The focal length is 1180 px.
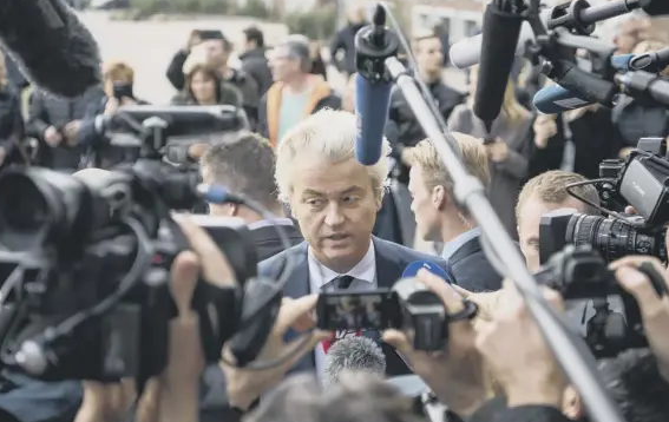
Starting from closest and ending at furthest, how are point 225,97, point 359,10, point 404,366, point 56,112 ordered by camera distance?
point 404,366, point 56,112, point 225,97, point 359,10

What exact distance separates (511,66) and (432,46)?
15.1 feet

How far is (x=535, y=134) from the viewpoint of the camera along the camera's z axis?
5.45 m

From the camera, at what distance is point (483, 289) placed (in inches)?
102

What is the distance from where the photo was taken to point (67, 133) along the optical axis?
2.11m

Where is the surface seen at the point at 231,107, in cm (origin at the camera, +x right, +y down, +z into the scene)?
(-15, -15, 172)

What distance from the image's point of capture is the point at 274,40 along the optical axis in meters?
10.2

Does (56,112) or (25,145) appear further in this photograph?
(56,112)

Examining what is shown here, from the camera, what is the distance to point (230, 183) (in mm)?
2760

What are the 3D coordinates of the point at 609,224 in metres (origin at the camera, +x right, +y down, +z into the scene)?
(0.47, 0.02, 2.02)

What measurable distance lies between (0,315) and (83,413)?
16 centimetres

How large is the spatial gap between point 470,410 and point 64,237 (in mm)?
585

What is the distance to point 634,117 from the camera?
200 inches

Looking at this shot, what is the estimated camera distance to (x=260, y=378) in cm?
156

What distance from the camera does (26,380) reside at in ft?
5.09

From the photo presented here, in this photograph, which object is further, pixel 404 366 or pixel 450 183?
pixel 450 183

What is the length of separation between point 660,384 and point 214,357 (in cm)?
60

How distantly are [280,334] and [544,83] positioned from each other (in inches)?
160

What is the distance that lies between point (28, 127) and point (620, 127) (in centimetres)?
306

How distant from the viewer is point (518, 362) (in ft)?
4.79

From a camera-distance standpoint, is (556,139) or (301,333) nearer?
(301,333)

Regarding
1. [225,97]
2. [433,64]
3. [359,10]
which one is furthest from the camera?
[359,10]

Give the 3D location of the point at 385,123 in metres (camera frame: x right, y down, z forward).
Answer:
(0.08, -0.13, 1.79)
